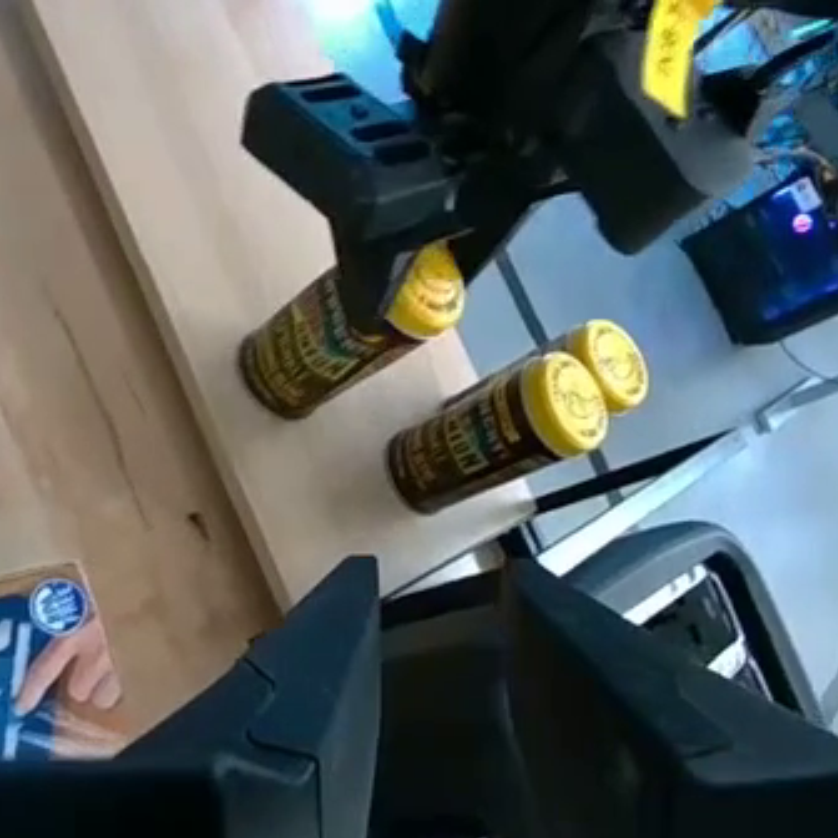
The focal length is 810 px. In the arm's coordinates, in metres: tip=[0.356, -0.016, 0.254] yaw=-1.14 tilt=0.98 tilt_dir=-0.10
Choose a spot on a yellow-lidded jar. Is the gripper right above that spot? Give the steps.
Yellow-lidded jar: at (529, 422)
Where the gripper would land: (6, 727)
Error right in the image ~ 0.179 m
Error up in the image ~ 0.138 m
Image right, in the arm's axes = (cos(yaw), sin(yaw)) = (cos(-1.14), sin(-1.14)) = (0.418, -0.909)
Image up, in the arm's axes = (-sin(yaw), cos(yaw)) = (0.909, 0.418)
Move = error right * image right + error up * image up = 0.179 * (0.418, -0.909) + 0.138 * (0.909, 0.418) = (0.200, -0.105) m
New position = tip + move = (0.356, -0.016) + (0.200, -0.105) = (0.556, -0.121) m
Distance to move = sqrt(0.200**2 + (-0.105)**2) = 0.226 m
Lined up (within 0.02 m)? 0.226 >= 0.02, so no
